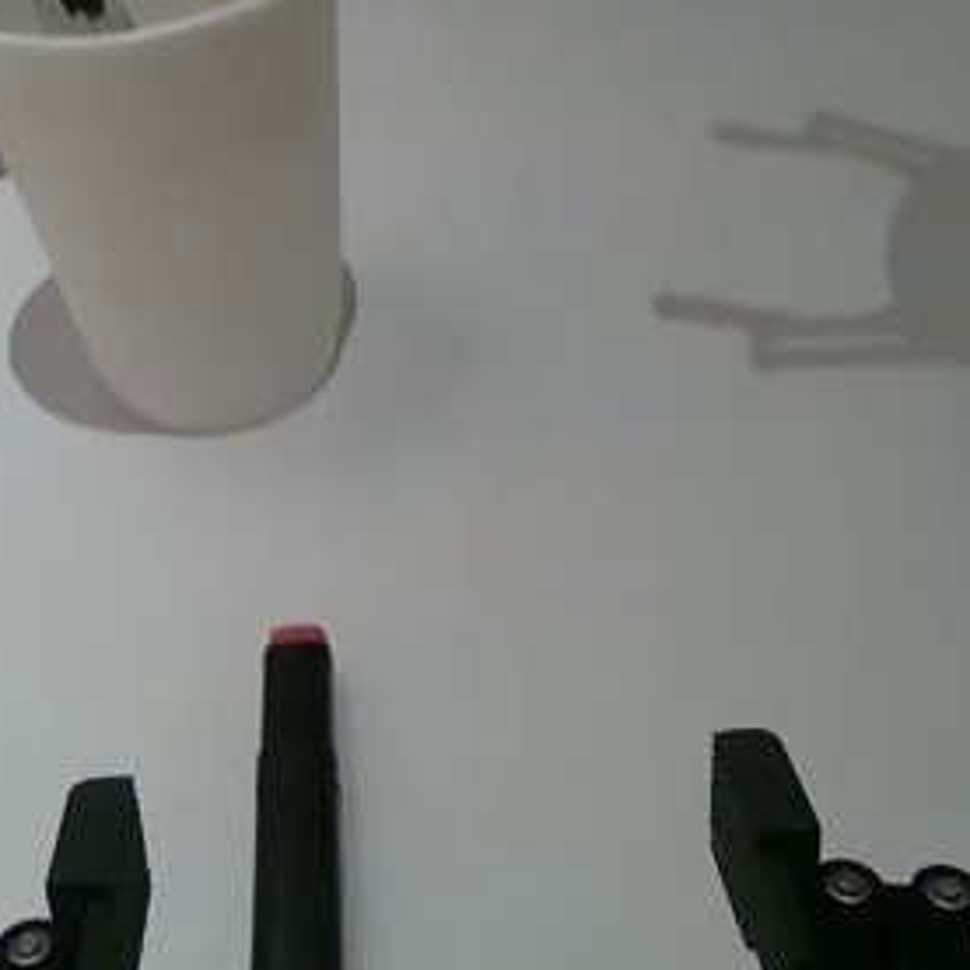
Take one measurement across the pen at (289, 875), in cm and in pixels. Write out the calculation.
Real size ≈ 1.5 cm
Edges: (253, 875), (341, 875)
Size in pixels = 341 - 253 = 88 px
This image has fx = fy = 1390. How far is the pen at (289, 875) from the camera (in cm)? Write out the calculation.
Depth = focal length × real size / size in pixels = 1390 × 1.5 / 88 = 23.7 cm
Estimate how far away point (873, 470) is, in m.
0.317
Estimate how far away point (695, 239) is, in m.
0.389
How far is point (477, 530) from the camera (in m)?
0.312
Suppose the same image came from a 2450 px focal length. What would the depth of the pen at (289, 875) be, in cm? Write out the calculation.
Depth = focal length × real size / size in pixels = 2450 × 1.5 / 88 = 41.8 cm
